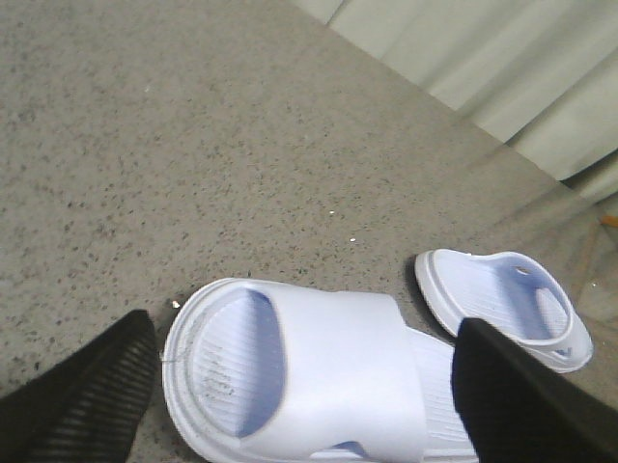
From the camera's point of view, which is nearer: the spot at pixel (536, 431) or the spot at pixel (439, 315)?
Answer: The spot at pixel (536, 431)
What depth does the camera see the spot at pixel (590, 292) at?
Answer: 66.9 cm
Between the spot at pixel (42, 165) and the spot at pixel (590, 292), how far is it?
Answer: 69.0 cm
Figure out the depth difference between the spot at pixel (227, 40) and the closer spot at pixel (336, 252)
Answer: 6.6 cm
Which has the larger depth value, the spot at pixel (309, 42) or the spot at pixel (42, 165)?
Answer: The spot at pixel (309, 42)
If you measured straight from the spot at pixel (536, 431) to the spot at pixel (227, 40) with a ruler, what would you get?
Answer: 40.7 cm
